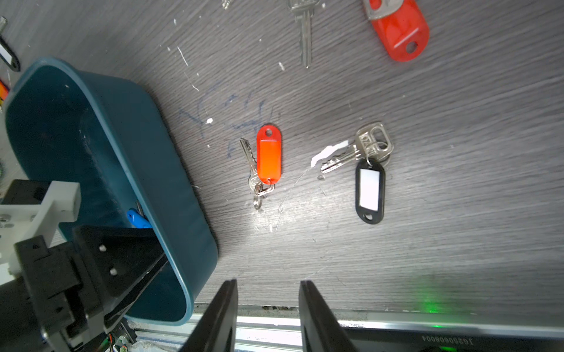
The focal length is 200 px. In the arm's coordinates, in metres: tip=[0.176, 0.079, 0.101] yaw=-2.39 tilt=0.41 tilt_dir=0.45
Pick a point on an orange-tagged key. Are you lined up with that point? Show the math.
Orange-tagged key: at (269, 137)
Where the gripper would land: (316, 202)
Error right in the picture ≈ -0.043 m
Error up in the picture ≈ 0.052 m
Picture right, in the arm's axes = (cos(yaw), sin(yaw)) = (cos(-2.39), sin(-2.39)) = (-0.731, -0.683)
Picture up, in the arm's axes = (-sin(yaw), cos(yaw)) = (0.683, -0.731)
Move = error right × picture right + error up × picture up = -0.043 × (-0.731, -0.683) + 0.052 × (0.683, -0.731) = (0.067, -0.009) m
Target = tip + move = (0.176, 0.079) + (0.067, -0.009) = (0.243, 0.070) m
Length of the move = √(0.067² + (-0.009)²) = 0.068 m
Lined up (within 0.02 m)? 0.068 ≥ 0.02, so no
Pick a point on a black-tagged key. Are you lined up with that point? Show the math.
Black-tagged key: at (371, 175)
Where the gripper would land: (316, 202)
Error right in the picture ≈ 0.040 m
Error up in the picture ≈ 0.031 m
Picture right, in the arm's axes = (cos(yaw), sin(yaw)) = (cos(-2.39), sin(-2.39)) = (-0.731, -0.683)
Picture up, in the arm's axes = (-sin(yaw), cos(yaw)) = (0.683, -0.731)
Move = error right × picture right + error up × picture up = 0.040 × (-0.731, -0.683) + 0.031 × (0.683, -0.731) = (-0.008, -0.050) m
Target = tip + move = (0.176, 0.079) + (-0.008, -0.050) = (0.168, 0.029) m
Length of the move = √((-0.008)² + (-0.050)²) = 0.051 m
Lined up (within 0.02 m)? 0.051 ≥ 0.02, so no
